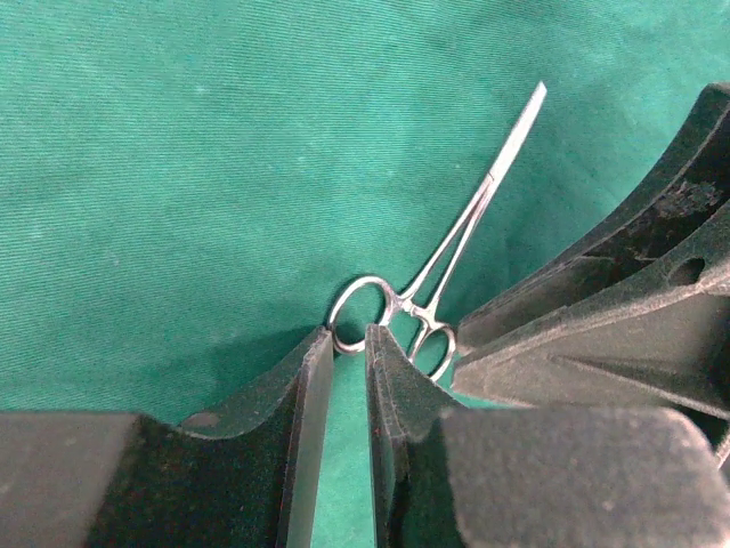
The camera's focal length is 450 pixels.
<question>I want to know how far the point at (597, 481) is from the camera.
A. 3.0 centimeters
B. 0.3 centimeters
C. 0.7 centimeters
D. 1.5 centimeters</question>
<answer>A. 3.0 centimeters</answer>
<question>What's the distance from my viewpoint to the point at (178, 119)?
A. 7.1 centimeters
B. 4.7 centimeters
C. 3.1 centimeters
D. 10.7 centimeters</question>
<answer>D. 10.7 centimeters</answer>
<question>what is distance of the point at (148, 90) to the camera
A. 19.0 centimeters
B. 10.2 centimeters</question>
<answer>B. 10.2 centimeters</answer>
<question>Where along the depth axis is the point at (651, 102), counting from the camera?
A. 15.5 centimeters
B. 21.8 centimeters</question>
<answer>B. 21.8 centimeters</answer>
<question>the depth at the point at (107, 170)?
A. 10.2 centimeters
B. 33.3 centimeters
C. 18.5 centimeters</question>
<answer>A. 10.2 centimeters</answer>
